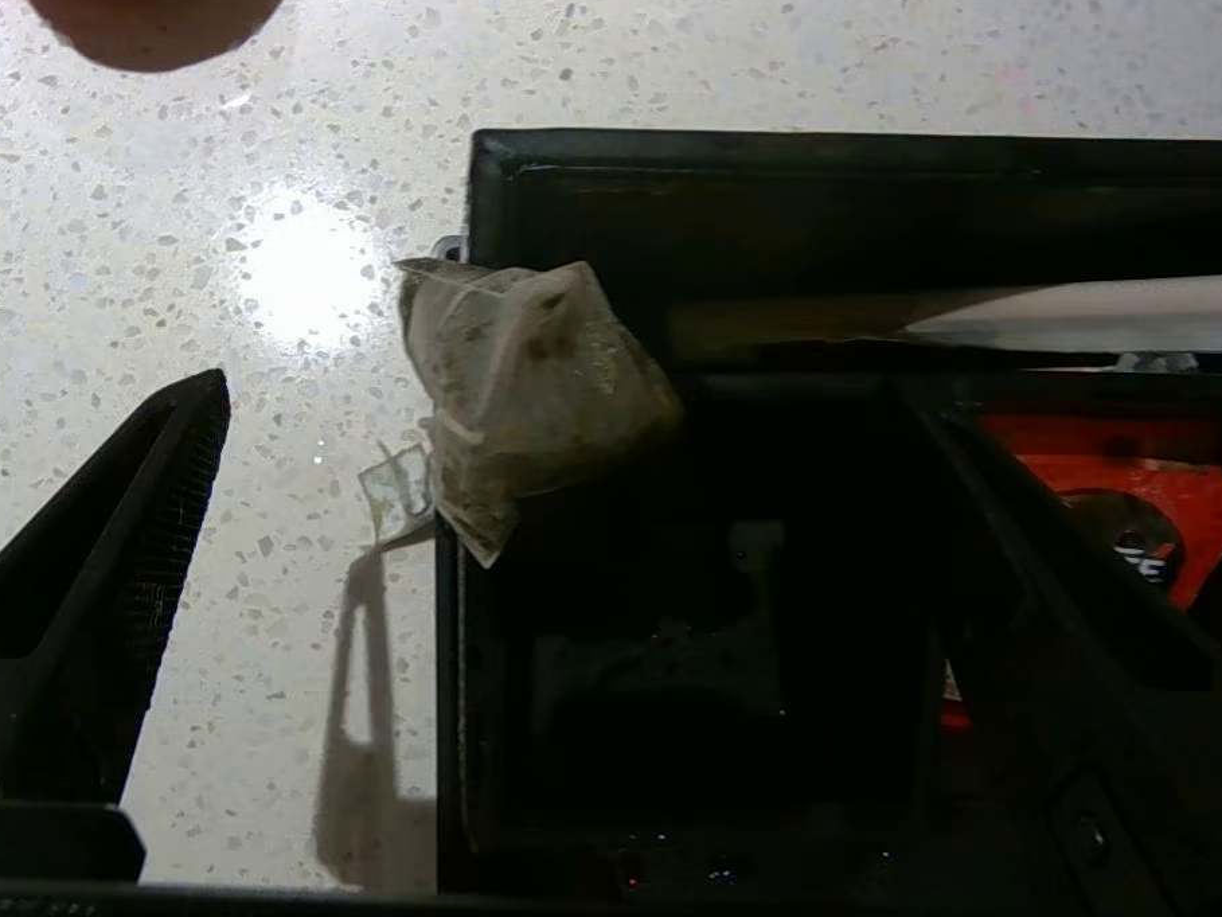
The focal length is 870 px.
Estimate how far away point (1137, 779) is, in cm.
7.0
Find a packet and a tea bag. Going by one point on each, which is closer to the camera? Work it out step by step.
Packet: at (1133, 511), depth: about 16.8 cm
Tea bag: at (528, 391), depth: about 10.9 cm
Depths: 10.9 < 16.8
Answer: tea bag
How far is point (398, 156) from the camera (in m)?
0.213
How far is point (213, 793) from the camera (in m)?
0.200
